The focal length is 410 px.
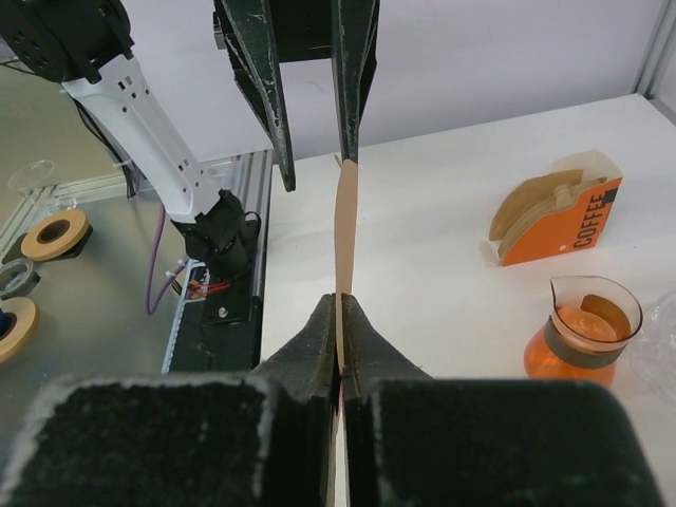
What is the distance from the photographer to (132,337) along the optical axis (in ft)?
2.004

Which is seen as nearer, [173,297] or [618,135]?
[173,297]

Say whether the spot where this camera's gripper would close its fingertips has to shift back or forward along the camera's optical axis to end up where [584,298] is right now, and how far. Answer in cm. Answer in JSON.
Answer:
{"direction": "forward", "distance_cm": 24.6}

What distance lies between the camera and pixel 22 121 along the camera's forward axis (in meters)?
1.124

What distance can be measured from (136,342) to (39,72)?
37.3 cm

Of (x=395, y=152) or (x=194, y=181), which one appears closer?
(x=194, y=181)

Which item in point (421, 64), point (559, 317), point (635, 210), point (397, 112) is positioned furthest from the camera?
point (397, 112)

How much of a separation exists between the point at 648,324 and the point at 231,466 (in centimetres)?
58.5

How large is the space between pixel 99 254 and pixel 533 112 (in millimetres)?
867

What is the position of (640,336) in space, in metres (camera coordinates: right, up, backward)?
(0.346, -0.093, -0.474)

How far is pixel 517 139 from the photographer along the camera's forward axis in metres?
0.734

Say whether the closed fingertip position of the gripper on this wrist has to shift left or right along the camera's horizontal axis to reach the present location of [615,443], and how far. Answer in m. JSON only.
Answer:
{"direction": "right", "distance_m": 0.022}

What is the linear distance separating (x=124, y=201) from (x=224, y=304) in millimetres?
405

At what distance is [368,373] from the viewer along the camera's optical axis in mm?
79

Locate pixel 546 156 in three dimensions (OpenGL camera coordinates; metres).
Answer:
(0.344, 0.167, -0.692)

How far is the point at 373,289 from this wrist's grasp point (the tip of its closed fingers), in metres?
0.441

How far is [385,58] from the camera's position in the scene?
71.9 cm

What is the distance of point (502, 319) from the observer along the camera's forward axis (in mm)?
520

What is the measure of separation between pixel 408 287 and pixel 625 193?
0.360 meters

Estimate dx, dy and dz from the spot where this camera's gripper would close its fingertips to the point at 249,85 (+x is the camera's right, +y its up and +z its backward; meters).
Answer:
(-0.045, 0.102, -0.055)

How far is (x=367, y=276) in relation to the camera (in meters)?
0.604

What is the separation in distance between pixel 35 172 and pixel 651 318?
1099 mm

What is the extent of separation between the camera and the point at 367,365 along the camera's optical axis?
0.274 ft

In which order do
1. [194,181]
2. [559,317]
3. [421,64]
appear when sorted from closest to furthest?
[559,317] → [194,181] → [421,64]

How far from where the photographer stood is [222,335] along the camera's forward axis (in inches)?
22.79

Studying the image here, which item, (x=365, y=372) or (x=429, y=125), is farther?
(x=429, y=125)

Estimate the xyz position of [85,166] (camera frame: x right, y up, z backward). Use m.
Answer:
(-0.585, 0.203, -0.928)
